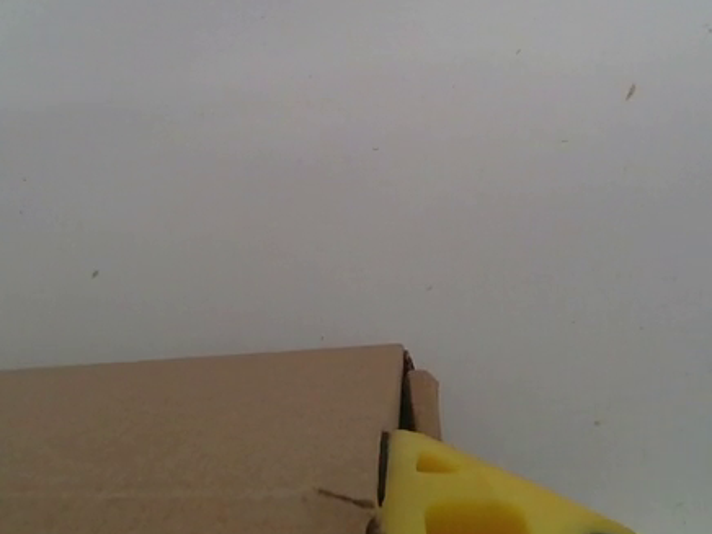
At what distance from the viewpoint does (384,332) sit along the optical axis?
179 millimetres

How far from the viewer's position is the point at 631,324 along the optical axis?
17.4cm

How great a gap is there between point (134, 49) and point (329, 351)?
0.121 m

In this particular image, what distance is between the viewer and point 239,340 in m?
0.181

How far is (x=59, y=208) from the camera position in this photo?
19.6 centimetres

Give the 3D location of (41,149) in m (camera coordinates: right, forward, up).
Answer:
(-0.100, 0.203, 0.037)

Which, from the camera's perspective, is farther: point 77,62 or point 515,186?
point 77,62

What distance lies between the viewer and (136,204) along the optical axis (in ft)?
0.639

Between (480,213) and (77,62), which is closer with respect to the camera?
(480,213)

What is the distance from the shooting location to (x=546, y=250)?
7.14 inches

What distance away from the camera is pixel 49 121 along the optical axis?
0.205 meters

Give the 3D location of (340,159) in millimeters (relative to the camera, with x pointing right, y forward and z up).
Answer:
(-5, 194, 33)

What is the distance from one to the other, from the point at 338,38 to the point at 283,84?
24 mm

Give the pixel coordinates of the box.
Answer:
(111, 493)

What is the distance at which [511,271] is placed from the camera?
180mm

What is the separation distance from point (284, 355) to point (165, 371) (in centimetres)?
3.1

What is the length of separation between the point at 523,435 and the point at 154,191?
0.420 ft

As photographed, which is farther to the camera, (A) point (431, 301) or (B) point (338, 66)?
(B) point (338, 66)
